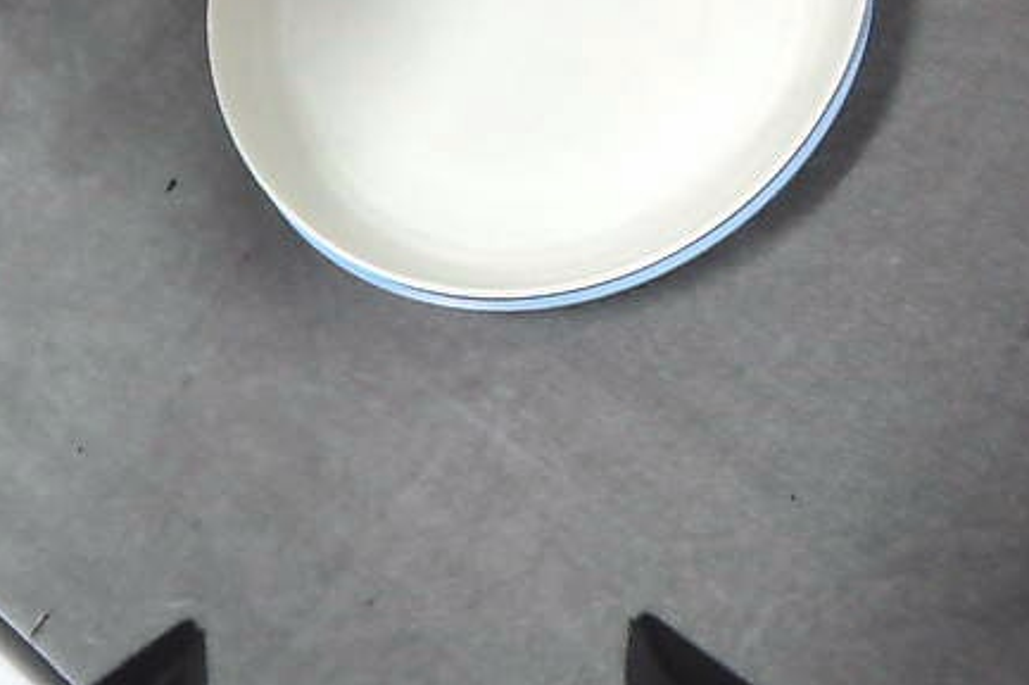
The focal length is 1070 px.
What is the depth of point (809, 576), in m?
0.294
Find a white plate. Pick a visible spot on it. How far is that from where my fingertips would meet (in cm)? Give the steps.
Where the fingertips would meet: at (419, 653), depth ~ 12.3 cm
White plate: at (521, 60), depth ~ 35.2 cm
Forward = object depth - fingertip depth = 35.2 - 12.3 = 22.9 cm
Right of the fingertips ~ 3.5 cm
Down from the fingertips ~ -14.0 cm
Distance = sqrt(forward**2 + right**2 + down**2) = sqrt(22.9**2 + 3.5**2 + (-14.0)**2) = 27.1 cm
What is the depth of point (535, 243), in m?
0.330
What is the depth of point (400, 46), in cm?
36.6
